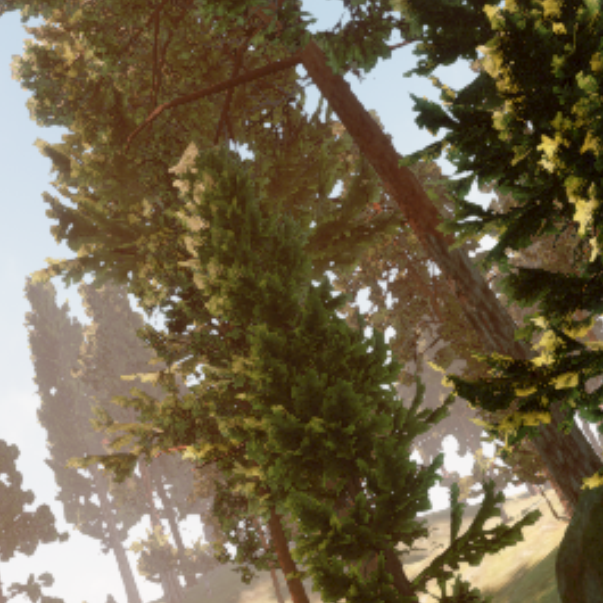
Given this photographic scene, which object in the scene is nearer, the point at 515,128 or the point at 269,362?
the point at 515,128

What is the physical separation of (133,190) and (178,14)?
13005mm

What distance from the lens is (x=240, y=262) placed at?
26.4m

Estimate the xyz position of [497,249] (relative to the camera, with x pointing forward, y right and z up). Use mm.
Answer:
(18818, 4889, 1269)

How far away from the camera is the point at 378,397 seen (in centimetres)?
2462

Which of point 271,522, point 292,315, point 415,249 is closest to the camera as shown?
point 292,315

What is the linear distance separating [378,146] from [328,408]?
1219 cm

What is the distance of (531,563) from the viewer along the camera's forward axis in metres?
46.3

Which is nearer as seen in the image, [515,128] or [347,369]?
[515,128]

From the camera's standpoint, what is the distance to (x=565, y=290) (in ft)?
56.1

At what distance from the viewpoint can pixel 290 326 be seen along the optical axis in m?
27.0

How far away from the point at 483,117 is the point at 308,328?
8947 millimetres

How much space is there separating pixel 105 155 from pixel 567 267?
30793mm

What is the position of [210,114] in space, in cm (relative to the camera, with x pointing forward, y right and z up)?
(4046, -513, 1015)

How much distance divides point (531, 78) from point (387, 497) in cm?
1202

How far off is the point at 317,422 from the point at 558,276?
746 cm

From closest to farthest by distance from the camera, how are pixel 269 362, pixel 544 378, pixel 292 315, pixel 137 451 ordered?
pixel 544 378, pixel 269 362, pixel 292 315, pixel 137 451

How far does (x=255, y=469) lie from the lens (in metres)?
24.9

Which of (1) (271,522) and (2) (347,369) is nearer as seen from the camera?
(2) (347,369)

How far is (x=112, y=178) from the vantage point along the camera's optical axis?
136 feet

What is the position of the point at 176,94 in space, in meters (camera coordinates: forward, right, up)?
(41.14, -7.13, 11.48)

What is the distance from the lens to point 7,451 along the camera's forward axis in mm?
68813

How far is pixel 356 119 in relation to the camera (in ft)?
97.8
